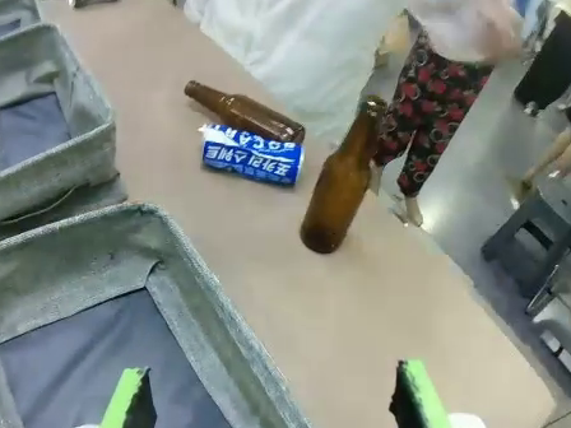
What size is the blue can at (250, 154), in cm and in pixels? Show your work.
True size: about 12.1 cm
Edges: (204, 143), (300, 167)
Size in the image = sqrt((300 - 204)^2 + (167 - 143)^2) = 99 px
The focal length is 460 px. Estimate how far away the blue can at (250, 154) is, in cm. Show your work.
Distance = focal length * true size / size in the image = 460 * 12.1 / 99 = 56.2 cm
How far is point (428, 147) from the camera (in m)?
1.535
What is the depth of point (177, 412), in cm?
37.1
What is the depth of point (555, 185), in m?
1.687
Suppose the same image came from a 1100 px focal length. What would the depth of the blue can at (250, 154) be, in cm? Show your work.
Distance = focal length * true size / size in the image = 1100 * 12.1 / 99 = 134.4 cm
